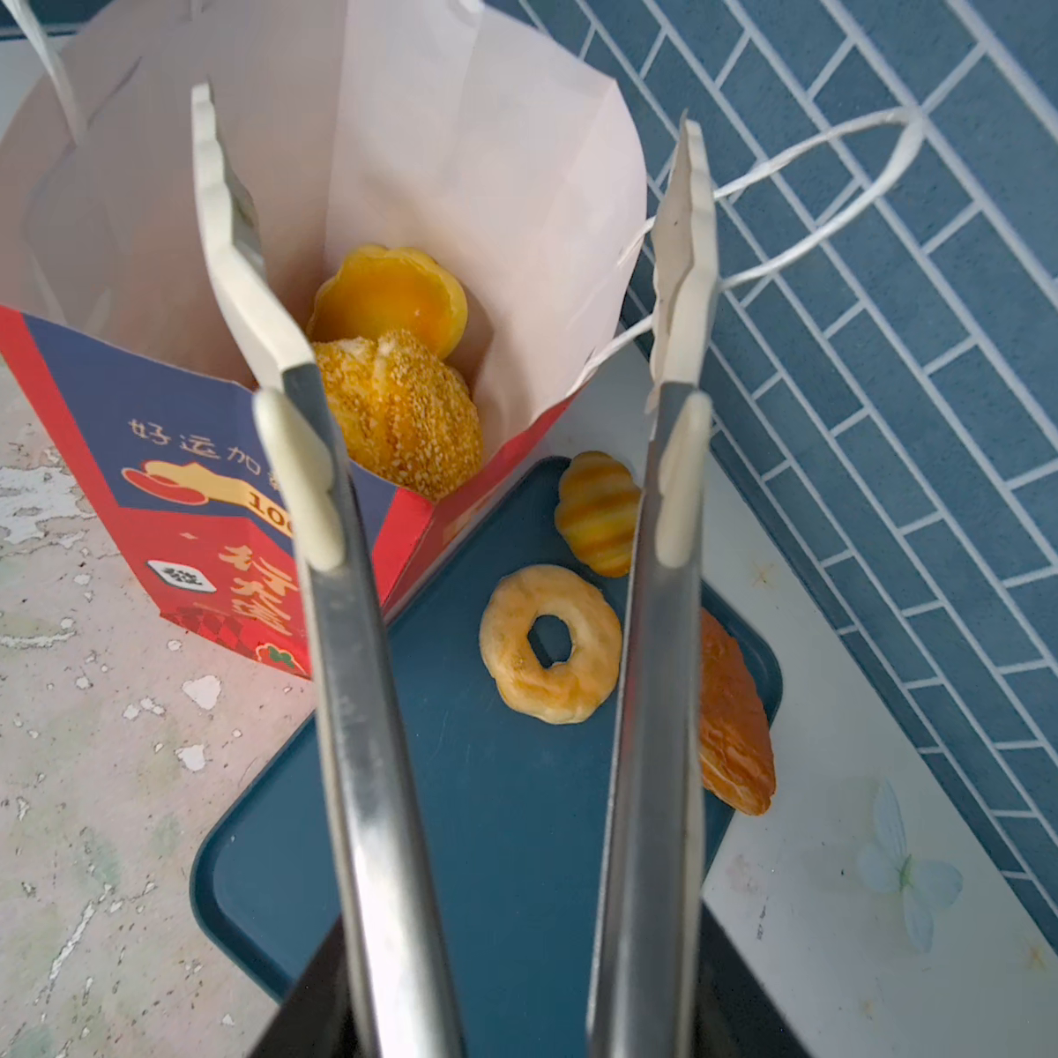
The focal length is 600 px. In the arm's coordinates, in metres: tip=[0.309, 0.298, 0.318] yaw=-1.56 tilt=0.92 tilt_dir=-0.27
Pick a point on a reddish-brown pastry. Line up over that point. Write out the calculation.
Reddish-brown pastry: at (737, 758)
Going straight down, the gripper lands at: (334, 843)
Error right in the picture ≈ 0.265 m
Error up in the picture ≈ 0.049 m
Picture right, in the arm's axes = (cos(yaw), sin(yaw)) = (cos(-1.56), sin(-1.56)) = (0.011, -1.000)
Picture up, in the arm's axes = (-sin(yaw), cos(yaw)) = (1.000, 0.011)
Move = error right * picture right + error up * picture up = 0.265 * (0.011, -1.000) + 0.049 * (1.000, 0.011) = (0.052, -0.264) m
New position = tip + move = (0.309, 0.298) + (0.052, -0.264) = (0.361, 0.034) m
Length of the move = sqrt(0.052^2 + (-0.264)^2) = 0.269 m
Lined up already (within 0.02 m)? 0.269 >= 0.02, so no
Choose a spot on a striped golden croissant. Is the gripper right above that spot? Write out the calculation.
Striped golden croissant: at (596, 516)
Going straight down, the gripper lands at: (334, 843)
Error right in the picture ≈ 0.159 m
Error up in the picture ≈ 0.203 m
Picture right, in the arm's axes = (cos(yaw), sin(yaw)) = (cos(-1.56), sin(-1.56)) = (0.011, -1.000)
Picture up, in the arm's axes = (-sin(yaw), cos(yaw)) = (1.000, 0.011)
Move = error right * picture right + error up * picture up = 0.159 * (0.011, -1.000) + 0.203 * (1.000, 0.011) = (0.205, -0.157) m
New position = tip + move = (0.309, 0.298) + (0.205, -0.157) = (0.514, 0.141) m
Length of the move = sqrt(0.205^2 + (-0.157)^2) = 0.258 m
Lined up (within 0.02 m)? 0.258 >= 0.02, so no
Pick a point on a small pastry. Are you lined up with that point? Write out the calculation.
Small pastry: at (390, 288)
Going straight down, the gripper lands at: (334, 843)
Error right in the picture ≈ -0.013 m (measured parallel to the ground, though from here the point appears right of the landing spot)
Error up in the picture ≈ 0.253 m
Picture right, in the arm's axes = (cos(yaw), sin(yaw)) = (cos(-1.56), sin(-1.56)) = (0.011, -1.000)
Picture up, in the arm's axes = (-sin(yaw), cos(yaw)) = (1.000, 0.011)
Move = error right * picture right + error up * picture up = -0.013 * (0.011, -1.000) + 0.253 * (1.000, 0.011) = (0.253, 0.016) m
New position = tip + move = (0.309, 0.298) + (0.253, 0.016) = (0.562, 0.314) m
Length of the move = sqrt(0.253^2 + 0.016^2) = 0.254 m
Lined up (within 0.02 m)? 0.254 >= 0.02, so no
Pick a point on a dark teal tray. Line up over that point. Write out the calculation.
Dark teal tray: at (513, 777)
Going straight down, the gripper lands at: (334, 843)
Error right in the picture ≈ 0.110 m
Error up in the picture ≈ 0.037 m
Picture right, in the arm's axes = (cos(yaw), sin(yaw)) = (cos(-1.56), sin(-1.56)) = (0.011, -1.000)
Picture up, in the arm's axes = (-sin(yaw), cos(yaw)) = (1.000, 0.011)
Move = error right * picture right + error up * picture up = 0.110 * (0.011, -1.000) + 0.037 * (1.000, 0.011) = (0.038, -0.110) m
New position = tip + move = (0.309, 0.298) + (0.038, -0.110) = (0.347, 0.188) m
Length of the move = sqrt(0.038^2 + (-0.110)^2) = 0.116 m
Lined up already (within 0.02 m)? 0.116 >= 0.02, so no
